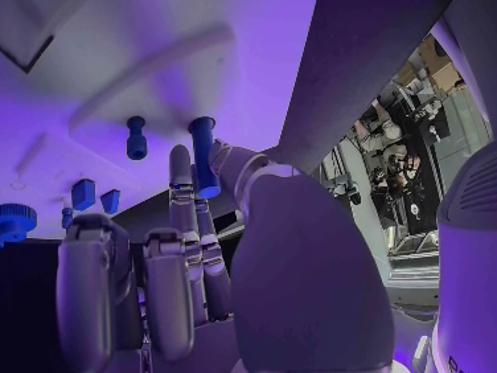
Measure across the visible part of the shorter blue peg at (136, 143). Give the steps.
Actual span ≈ 2.2 cm
Edge pixels: (136, 117), (136, 160)
Apparent span = 160 − 117 = 43 px
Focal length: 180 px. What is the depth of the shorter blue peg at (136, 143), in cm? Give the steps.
Depth = focal length × actual span / apparent span = 180 × 2.2 / 43 = 9.2 cm
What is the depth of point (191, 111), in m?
0.111
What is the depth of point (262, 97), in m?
0.131
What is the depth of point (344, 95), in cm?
17.2
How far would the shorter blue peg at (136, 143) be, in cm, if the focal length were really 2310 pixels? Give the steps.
Depth = focal length × actual span / apparent span = 2310 × 2.2 / 43 = 118.2 cm
